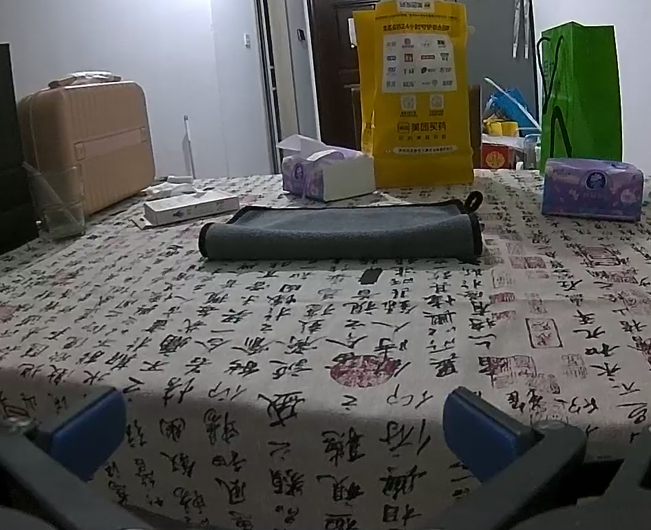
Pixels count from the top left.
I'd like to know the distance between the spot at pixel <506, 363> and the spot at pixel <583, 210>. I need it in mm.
373 millimetres

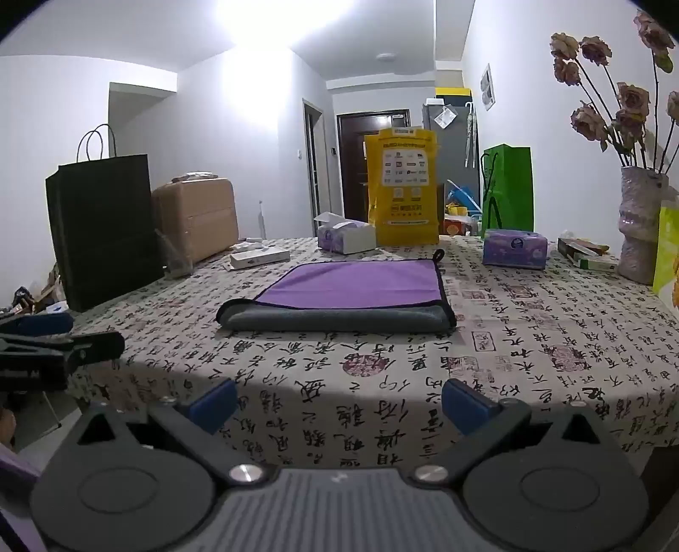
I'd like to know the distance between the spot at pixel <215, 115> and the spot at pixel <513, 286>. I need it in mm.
3514 millimetres

